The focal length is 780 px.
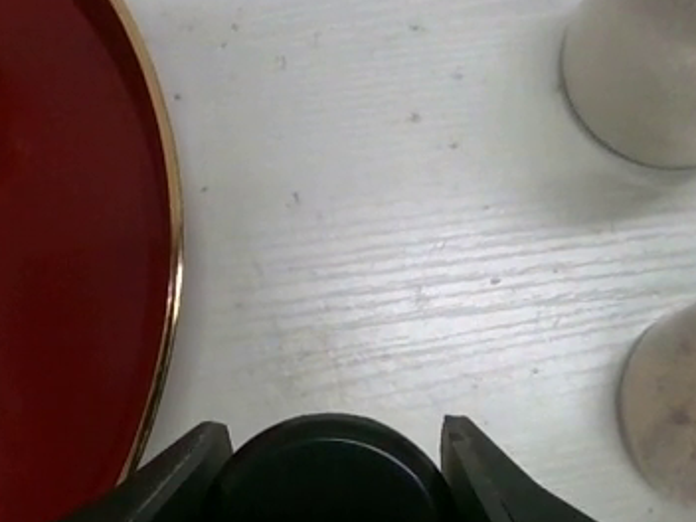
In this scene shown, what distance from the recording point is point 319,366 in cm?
22.4

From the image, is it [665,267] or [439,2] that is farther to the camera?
[439,2]

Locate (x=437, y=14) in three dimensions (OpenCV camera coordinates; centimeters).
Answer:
(2.8, -7.7, 25.1)

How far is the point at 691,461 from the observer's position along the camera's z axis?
18.1 centimetres

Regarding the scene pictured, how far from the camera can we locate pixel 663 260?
0.23 m

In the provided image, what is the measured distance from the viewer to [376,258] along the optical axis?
0.23 metres

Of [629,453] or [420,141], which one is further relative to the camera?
[420,141]

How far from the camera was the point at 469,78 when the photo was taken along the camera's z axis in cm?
24.6

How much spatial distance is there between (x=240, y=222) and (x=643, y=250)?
0.12 metres

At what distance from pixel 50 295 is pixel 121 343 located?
26 millimetres

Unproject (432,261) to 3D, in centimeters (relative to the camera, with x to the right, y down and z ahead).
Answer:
(2.5, 0.1, 23.1)

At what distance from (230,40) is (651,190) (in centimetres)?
13.7

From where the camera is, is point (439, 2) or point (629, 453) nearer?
point (629, 453)

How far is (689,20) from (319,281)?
116mm

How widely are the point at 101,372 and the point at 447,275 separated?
103 millimetres

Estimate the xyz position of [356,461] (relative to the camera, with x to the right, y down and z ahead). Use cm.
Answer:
(0.1, 3.0, 11.3)

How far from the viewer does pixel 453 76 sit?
0.25m

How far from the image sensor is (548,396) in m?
0.22

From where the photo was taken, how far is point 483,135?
241 millimetres

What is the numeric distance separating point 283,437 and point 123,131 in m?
0.15

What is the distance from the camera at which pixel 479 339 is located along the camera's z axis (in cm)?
22.5
